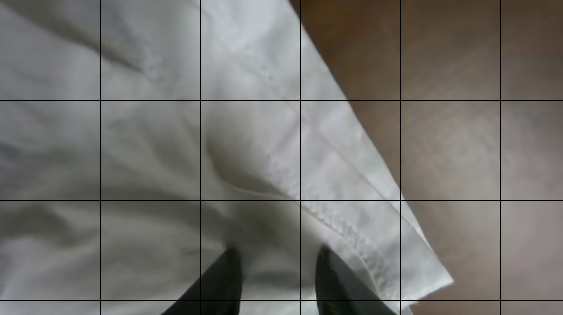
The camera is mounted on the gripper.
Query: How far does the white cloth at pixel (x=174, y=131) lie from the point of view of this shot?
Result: 7.9 cm.
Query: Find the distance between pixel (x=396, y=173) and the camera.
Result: 8.7 cm.
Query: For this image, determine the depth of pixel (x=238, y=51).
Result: 7.3 cm.
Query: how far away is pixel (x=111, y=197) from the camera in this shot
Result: 8.5 cm.
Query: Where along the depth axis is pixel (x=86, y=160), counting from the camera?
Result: 8.1 cm.
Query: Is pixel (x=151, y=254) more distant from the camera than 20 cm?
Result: Nope.
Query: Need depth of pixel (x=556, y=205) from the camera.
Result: 9.3 cm.
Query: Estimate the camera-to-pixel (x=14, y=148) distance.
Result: 7.7 cm.
